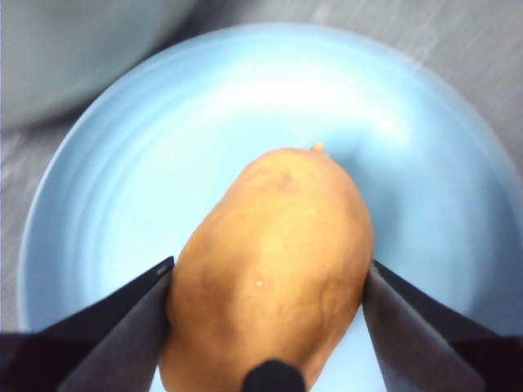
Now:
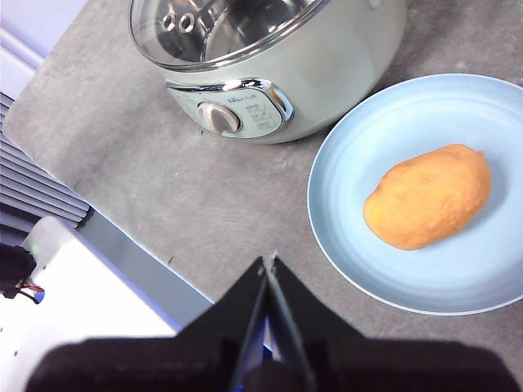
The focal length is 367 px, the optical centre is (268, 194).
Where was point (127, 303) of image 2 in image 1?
out of view
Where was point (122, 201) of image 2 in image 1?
out of view
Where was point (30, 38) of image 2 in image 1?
out of view
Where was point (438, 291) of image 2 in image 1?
out of view
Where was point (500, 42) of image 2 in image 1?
out of view
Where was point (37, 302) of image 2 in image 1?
out of view
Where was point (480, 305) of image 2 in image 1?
out of view
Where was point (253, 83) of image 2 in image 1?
out of view
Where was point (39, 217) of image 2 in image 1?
out of view
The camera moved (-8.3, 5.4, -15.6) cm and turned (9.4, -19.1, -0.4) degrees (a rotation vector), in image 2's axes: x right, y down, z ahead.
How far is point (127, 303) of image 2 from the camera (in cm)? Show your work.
In image 1: out of view, so can't triangulate
Depth: about 40.2 cm
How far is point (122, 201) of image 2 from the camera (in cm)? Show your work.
In image 1: out of view, so can't triangulate
Depth: about 46.9 cm
